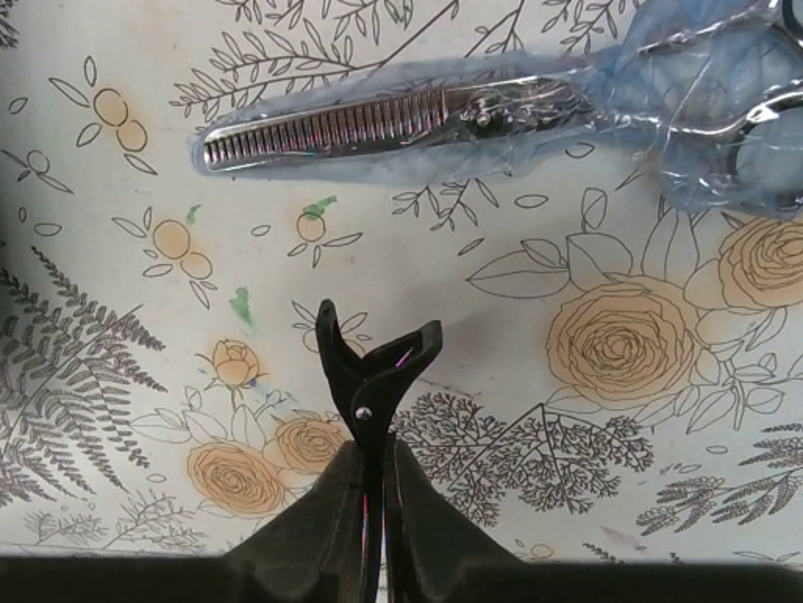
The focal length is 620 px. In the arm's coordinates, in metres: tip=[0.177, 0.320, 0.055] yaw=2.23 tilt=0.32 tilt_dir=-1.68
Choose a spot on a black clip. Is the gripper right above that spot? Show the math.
Black clip: at (369, 385)
Going straight down, the gripper lands at: (411, 358)
Gap right in the image ~ 0.000 m
Gap up in the image ~ 0.026 m (as if seen from straight overhead; perspective puts the point's pixel below the landing spot)
Image right, in the arm's axes = (cos(yaw), sin(yaw)) = (cos(2.23), sin(2.23)) = (-0.612, 0.790)
Image up, in the arm's axes = (-sin(yaw), cos(yaw)) = (-0.790, -0.612)
Move = gap right * image right + gap up * image up = 0.000 * (-0.612, 0.790) + 0.026 * (-0.790, -0.612) = (-0.021, -0.016) m
Target = tip + move = (0.177, 0.320) + (-0.021, -0.016) = (0.156, 0.304) m
Length of the move = sqrt((-0.021)**2 + (-0.016)**2) = 0.026 m
Lined up (within 0.02 m)? 0.026 >= 0.02, so no
